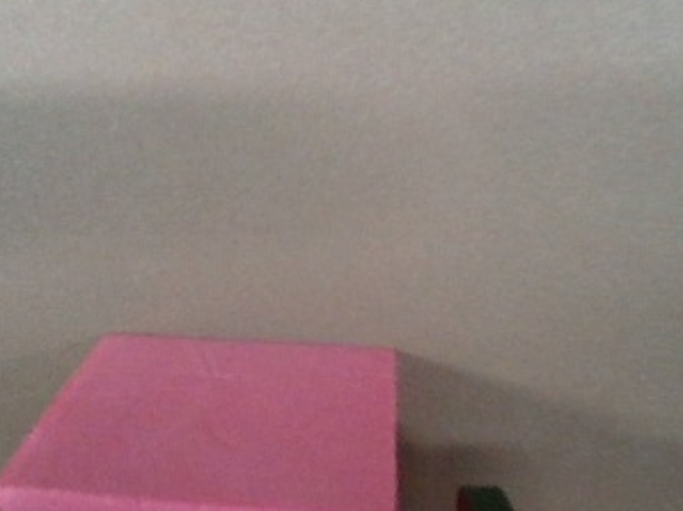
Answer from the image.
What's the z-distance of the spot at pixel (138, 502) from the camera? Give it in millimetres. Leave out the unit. 126
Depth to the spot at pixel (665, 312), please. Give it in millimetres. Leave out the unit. 171
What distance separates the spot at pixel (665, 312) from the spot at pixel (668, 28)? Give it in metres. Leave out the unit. 0.052
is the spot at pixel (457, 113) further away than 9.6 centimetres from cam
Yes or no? yes
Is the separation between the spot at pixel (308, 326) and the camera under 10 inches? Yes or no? yes
